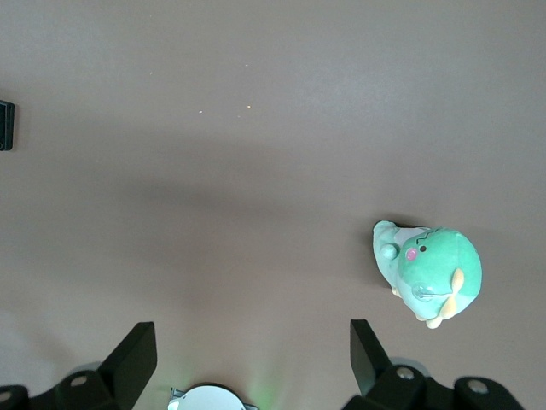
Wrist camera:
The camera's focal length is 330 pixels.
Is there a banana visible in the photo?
No, there is no banana in view.
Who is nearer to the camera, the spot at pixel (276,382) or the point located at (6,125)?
The point located at (6,125).
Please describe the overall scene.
The photo shows a mostly bare, greyish-beige surface with a few items on it. A soft toy in teal and pale blue lies to the right, a dark object is cut off at the left edge, and a round white object is partly visible at the bottom. Two black gripper fingers extend in from the lower corners.
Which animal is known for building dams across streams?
The beaver.
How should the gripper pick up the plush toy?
The gripper should close gently around the body of the toy, as it appears soft and will compress under pressure.
